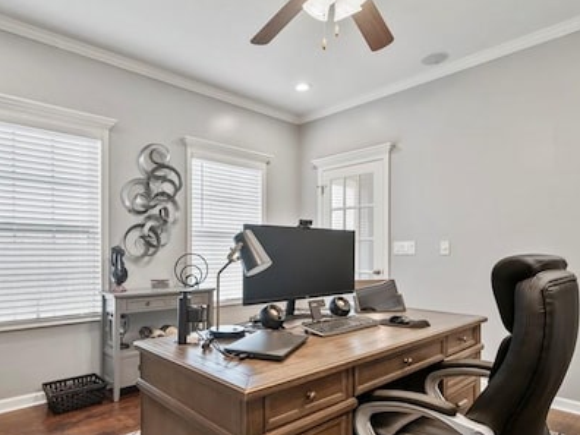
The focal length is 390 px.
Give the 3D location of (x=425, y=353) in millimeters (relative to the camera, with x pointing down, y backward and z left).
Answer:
(632, -1807, -611)

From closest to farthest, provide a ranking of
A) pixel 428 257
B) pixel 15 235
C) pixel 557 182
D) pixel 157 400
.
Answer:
pixel 157 400 < pixel 15 235 < pixel 557 182 < pixel 428 257

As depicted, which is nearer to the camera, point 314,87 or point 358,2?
point 358,2

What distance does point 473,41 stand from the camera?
11.4 feet

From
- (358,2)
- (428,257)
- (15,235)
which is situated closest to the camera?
(358,2)

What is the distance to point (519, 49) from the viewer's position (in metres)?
3.50

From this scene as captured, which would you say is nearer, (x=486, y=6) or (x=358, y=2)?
(x=358, y=2)

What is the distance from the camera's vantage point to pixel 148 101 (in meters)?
3.68

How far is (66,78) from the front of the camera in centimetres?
315

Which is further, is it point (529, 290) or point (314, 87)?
point (314, 87)

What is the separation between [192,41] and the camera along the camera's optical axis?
10.8 feet

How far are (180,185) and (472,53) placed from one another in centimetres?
285

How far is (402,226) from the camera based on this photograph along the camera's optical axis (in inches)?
162

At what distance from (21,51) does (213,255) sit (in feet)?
7.88

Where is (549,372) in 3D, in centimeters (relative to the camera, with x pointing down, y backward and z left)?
(45, -115, -73)

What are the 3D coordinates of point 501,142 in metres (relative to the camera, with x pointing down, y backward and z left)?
(-0.61, -3.56, -1.76)

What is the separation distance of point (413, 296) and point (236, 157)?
2.39 meters

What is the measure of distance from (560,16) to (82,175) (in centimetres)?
385

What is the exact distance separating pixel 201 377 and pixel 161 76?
329 cm

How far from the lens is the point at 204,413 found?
47.2 inches

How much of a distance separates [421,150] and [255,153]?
5.81ft

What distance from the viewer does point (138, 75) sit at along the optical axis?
3619 mm

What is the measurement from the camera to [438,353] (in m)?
1.90
